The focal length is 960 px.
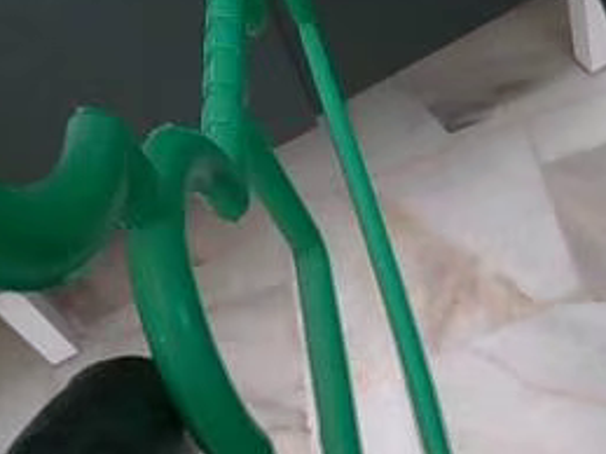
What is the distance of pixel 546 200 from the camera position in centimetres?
100.9

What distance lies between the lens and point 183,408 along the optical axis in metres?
0.09

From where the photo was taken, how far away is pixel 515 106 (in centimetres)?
110.0

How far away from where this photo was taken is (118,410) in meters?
0.08

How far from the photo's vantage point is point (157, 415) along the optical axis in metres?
0.08

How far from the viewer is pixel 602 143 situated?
1027 mm

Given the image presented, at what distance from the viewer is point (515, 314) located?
940mm

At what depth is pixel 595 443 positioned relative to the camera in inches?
32.73
